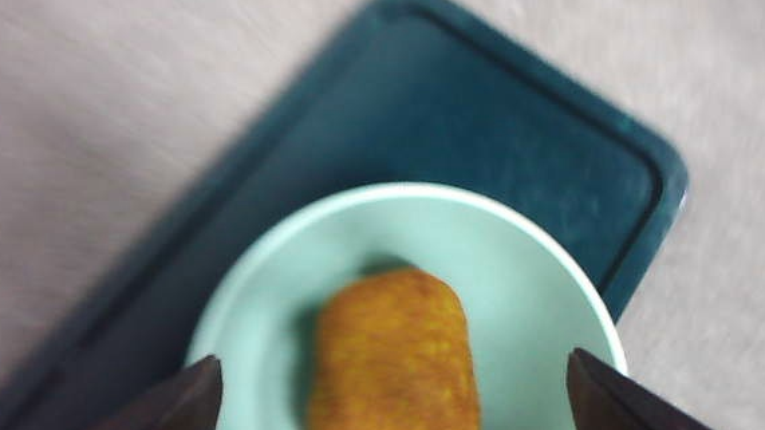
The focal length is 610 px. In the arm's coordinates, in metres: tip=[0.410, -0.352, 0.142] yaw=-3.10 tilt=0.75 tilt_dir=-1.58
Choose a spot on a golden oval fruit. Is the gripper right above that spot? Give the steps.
Golden oval fruit: at (394, 387)
Where the gripper would land: (393, 403)
Gap right in the image: about 0.000 m
Gap up in the image: about 0.005 m
Image right, in the arm's axes = (cos(yaw), sin(yaw)) = (cos(-3.10), sin(-3.10)) = (-0.999, -0.042)
Image up, in the arm's axes = (-sin(yaw), cos(yaw)) = (0.042, -0.999)
Move = gap right * image right + gap up * image up = 0.000 * (-0.999, -0.042) + 0.005 * (0.042, -0.999) = (0.000, -0.005) m
Goal = tip + move = (0.410, -0.352) + (0.000, -0.005) = (0.410, -0.357) m
Length of the move = sqrt(0.000^2 + (-0.005)^2) = 0.005 m
Lined up (within 0.02 m)? 0.005 < 0.02, so yes
